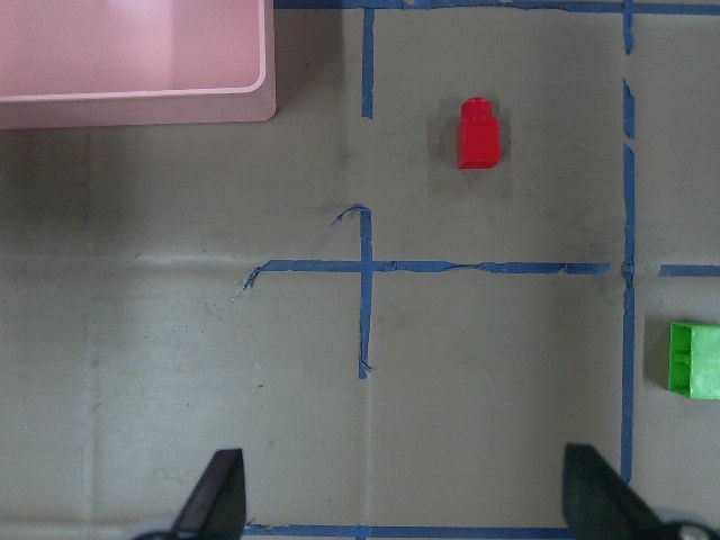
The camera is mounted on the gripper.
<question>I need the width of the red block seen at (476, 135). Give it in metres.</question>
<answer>Somewhere near 0.036 metres.</answer>
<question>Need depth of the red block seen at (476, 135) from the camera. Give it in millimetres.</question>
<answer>That's 444 millimetres.</answer>
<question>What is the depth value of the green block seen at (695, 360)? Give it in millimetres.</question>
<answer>440 millimetres.</answer>
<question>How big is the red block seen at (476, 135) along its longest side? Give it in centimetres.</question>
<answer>6.2 centimetres.</answer>
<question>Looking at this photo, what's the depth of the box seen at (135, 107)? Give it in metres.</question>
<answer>Depth: 0.403 metres.</answer>
